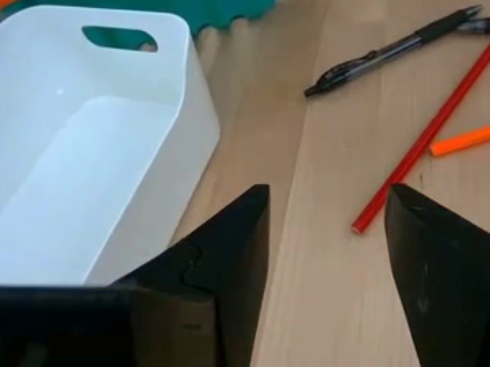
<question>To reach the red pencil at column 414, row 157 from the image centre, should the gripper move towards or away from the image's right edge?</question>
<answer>towards</answer>
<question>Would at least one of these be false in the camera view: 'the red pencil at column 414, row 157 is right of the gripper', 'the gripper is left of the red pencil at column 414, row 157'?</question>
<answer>no</answer>
